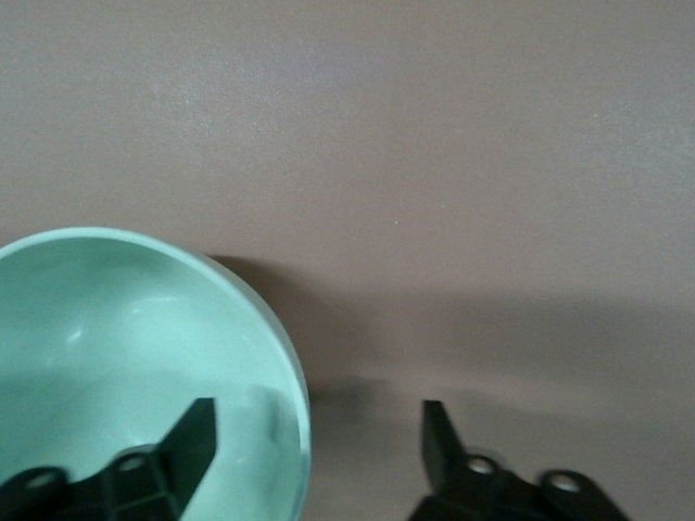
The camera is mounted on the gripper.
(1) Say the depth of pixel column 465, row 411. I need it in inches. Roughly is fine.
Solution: 7 in
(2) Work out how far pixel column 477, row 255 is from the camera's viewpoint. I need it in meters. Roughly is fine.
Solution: 0.17 m
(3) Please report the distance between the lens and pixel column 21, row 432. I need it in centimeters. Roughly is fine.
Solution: 17 cm
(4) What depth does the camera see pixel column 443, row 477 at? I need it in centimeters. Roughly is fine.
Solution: 12 cm
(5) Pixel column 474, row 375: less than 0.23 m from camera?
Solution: Yes
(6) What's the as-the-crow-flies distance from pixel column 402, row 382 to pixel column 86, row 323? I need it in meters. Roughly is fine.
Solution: 0.14 m
